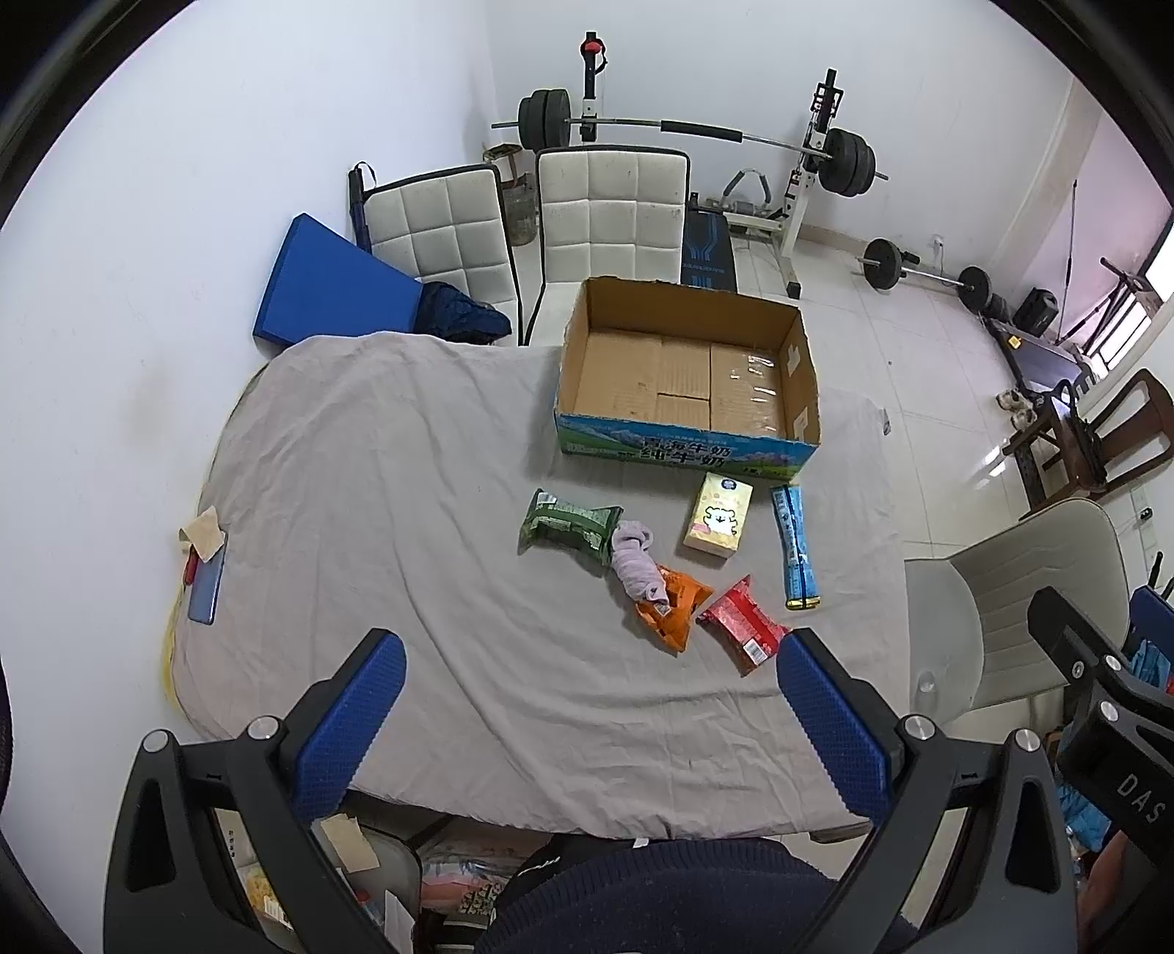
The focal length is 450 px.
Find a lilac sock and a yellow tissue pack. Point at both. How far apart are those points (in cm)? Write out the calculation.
Lilac sock: at (637, 562), depth: about 50.6 cm
Yellow tissue pack: at (720, 516), depth: about 53.0 cm
Difference across the image: about 11.6 cm
Depth difference = 53.0 - 50.6 = 2.4 cm
Straight-line distance = sqrt(difference across the image^2 + depth difference^2) = sqrt(11.6^2 + 2.4^2) = 11.8 cm
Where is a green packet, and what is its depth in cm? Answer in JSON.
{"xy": [569, 523], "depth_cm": 52.9}
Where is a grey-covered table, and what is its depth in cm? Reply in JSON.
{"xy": [367, 470], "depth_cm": 60.4}
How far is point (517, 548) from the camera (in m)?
0.556
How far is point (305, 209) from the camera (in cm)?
69.0
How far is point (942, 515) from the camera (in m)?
1.317
